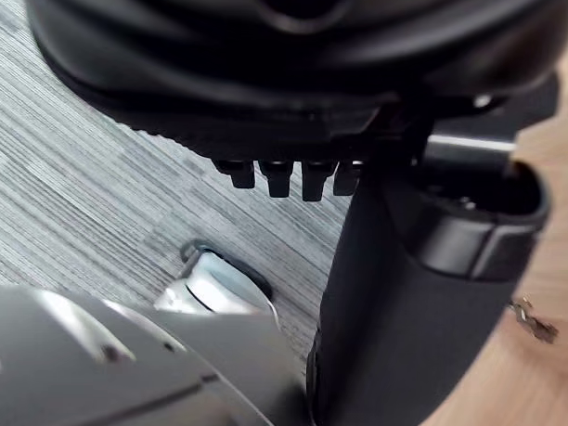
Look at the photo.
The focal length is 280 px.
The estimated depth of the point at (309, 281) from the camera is 55.7 cm.
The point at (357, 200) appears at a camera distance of 6.3 cm.
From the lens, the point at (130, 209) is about 54.2 cm away.
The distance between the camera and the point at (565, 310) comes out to 33.0 cm.
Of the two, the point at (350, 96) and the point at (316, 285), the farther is the point at (316, 285).
